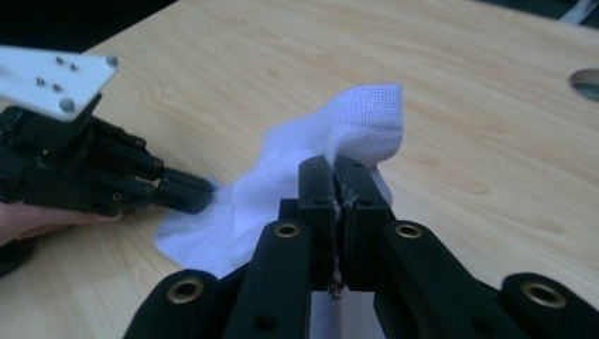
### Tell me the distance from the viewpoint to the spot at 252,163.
Approximately 28.2 cm.

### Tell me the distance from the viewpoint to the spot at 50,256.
Approximately 25.5 cm.

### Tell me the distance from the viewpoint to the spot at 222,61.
Approximately 38.5 cm.

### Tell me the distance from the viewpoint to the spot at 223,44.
Approximately 40.8 cm.

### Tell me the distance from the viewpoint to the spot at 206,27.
Approximately 44.1 cm.

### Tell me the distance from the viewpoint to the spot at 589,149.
Approximately 24.3 cm.

